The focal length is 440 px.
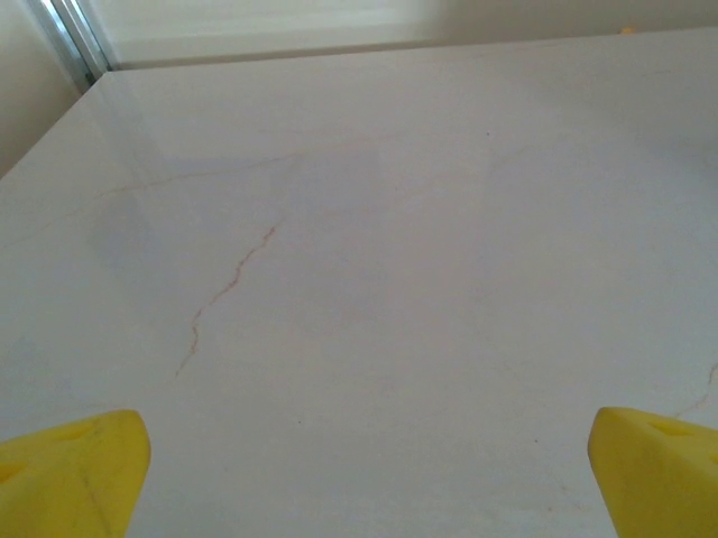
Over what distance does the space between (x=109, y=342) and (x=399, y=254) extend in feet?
0.457

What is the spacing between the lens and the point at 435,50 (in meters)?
0.370

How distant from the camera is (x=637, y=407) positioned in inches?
6.08

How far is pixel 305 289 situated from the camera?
8.12 inches

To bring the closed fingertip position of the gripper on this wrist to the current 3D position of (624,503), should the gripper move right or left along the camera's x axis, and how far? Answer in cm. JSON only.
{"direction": "right", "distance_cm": 4.9}

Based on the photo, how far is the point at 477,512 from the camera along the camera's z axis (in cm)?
13.7

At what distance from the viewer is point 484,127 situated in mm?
286

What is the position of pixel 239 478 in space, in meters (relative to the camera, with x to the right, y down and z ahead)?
(-0.042, 0.073, 0.152)

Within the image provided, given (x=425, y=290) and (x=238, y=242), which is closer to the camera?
(x=425, y=290)

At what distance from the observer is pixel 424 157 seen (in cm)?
26.9

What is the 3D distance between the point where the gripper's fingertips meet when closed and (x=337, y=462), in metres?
0.067

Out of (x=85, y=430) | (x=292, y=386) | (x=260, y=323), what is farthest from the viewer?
(x=260, y=323)

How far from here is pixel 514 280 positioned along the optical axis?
19.8 cm

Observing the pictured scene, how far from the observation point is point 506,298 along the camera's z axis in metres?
0.192

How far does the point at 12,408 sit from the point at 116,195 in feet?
0.459

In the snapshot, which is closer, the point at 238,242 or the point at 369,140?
the point at 238,242

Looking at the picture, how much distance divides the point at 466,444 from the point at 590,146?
0.200 meters

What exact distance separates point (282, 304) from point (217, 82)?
255 mm

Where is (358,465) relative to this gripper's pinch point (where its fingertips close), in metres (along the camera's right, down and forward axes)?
(-0.002, 0.033, 0.057)

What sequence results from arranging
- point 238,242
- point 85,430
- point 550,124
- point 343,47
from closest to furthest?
point 85,430
point 238,242
point 550,124
point 343,47

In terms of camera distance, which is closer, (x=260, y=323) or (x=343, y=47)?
(x=260, y=323)

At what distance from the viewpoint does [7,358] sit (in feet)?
0.643

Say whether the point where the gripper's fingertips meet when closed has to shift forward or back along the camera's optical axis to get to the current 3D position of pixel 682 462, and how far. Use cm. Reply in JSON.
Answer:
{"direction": "back", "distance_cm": 2.6}

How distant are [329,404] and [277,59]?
1.078 ft

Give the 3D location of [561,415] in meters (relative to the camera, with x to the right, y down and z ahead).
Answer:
(0.072, 0.052, 0.155)

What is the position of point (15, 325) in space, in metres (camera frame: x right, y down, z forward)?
(-0.165, 0.027, 0.209)

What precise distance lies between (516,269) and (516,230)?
0.026 metres
